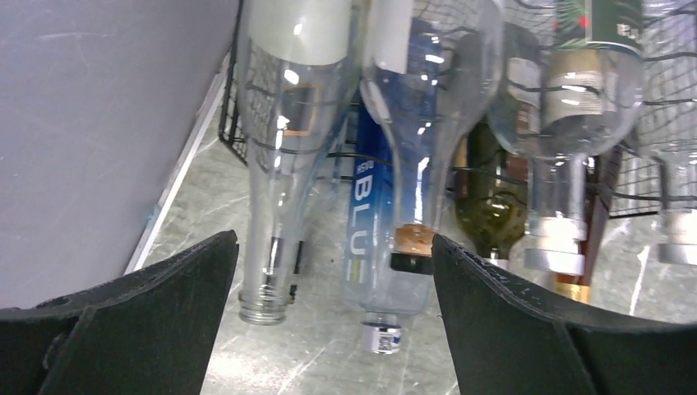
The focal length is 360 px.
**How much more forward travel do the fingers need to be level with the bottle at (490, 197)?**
Roughly 12.1 centimetres

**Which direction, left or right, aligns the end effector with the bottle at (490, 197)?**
Right

